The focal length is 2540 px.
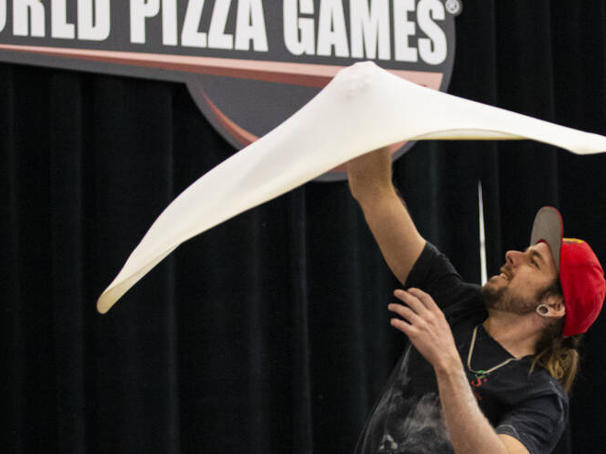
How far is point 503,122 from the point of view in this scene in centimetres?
397

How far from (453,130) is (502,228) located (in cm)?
371

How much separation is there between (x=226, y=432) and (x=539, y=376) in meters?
2.65

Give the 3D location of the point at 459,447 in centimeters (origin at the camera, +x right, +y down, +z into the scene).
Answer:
(22, 31, 360)

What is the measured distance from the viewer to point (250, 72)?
7.08 meters

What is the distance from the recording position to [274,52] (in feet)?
23.4

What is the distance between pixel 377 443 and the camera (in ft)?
13.1

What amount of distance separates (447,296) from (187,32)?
268cm

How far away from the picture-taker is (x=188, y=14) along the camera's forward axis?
701 centimetres

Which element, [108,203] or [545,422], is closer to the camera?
[545,422]

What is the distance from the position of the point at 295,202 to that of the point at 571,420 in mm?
1157

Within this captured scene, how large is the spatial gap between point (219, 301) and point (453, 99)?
2.84m

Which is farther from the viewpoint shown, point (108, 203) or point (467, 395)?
point (108, 203)

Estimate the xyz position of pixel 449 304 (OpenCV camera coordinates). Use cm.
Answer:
(26, 14, 446)

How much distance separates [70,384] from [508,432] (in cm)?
276

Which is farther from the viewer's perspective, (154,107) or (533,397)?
(154,107)

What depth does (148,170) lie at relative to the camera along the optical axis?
686 cm

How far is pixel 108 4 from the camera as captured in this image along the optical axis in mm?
6881

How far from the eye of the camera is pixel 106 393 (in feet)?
21.7

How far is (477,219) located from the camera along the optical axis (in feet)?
24.3

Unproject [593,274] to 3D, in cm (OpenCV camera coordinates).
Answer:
(52, 9, 455)
